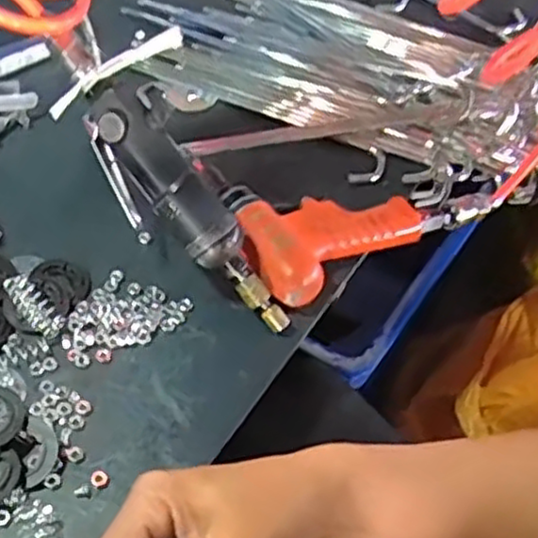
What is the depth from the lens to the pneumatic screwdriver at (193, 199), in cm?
50.5
